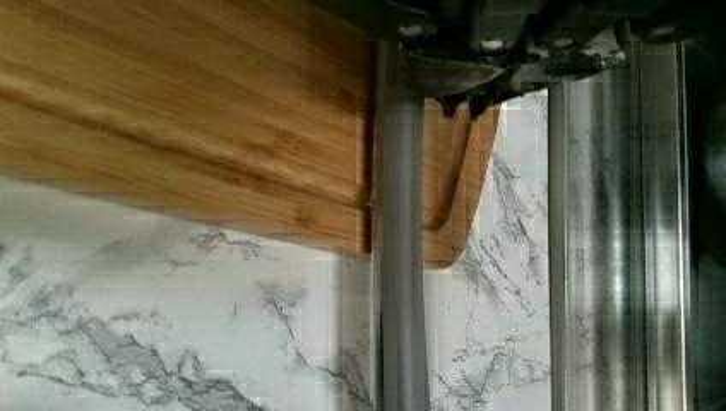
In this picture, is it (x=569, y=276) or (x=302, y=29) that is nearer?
(x=302, y=29)

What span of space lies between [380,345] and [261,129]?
0.078 metres

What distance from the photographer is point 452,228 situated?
21.5cm

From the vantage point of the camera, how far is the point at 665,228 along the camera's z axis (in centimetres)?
28.8

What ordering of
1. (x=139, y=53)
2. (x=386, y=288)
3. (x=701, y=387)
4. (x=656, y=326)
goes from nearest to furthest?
(x=139, y=53)
(x=386, y=288)
(x=656, y=326)
(x=701, y=387)

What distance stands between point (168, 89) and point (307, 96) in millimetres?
45

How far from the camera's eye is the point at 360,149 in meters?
0.187

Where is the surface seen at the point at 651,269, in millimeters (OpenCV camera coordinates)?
(154, 38, 291)

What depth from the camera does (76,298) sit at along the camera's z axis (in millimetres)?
146

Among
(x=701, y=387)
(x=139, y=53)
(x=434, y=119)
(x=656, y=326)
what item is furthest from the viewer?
(x=701, y=387)

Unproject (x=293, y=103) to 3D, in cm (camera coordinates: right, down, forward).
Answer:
(-2.5, -3.1, 17.1)

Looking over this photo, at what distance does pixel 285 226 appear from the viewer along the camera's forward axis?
0.167 metres

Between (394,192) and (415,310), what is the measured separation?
0.039m

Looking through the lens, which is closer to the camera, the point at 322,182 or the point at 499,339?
the point at 322,182

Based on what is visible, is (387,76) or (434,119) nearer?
(387,76)

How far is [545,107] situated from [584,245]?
3.26 inches

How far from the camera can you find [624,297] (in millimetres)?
300

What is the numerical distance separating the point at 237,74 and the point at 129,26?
0.103ft

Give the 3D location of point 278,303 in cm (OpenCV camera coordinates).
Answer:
(-3.3, 3.6, 18.5)

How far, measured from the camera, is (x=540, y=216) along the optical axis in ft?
0.953

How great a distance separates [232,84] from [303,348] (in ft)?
0.314

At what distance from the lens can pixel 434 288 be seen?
0.774 ft

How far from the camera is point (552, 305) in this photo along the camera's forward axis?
291 mm
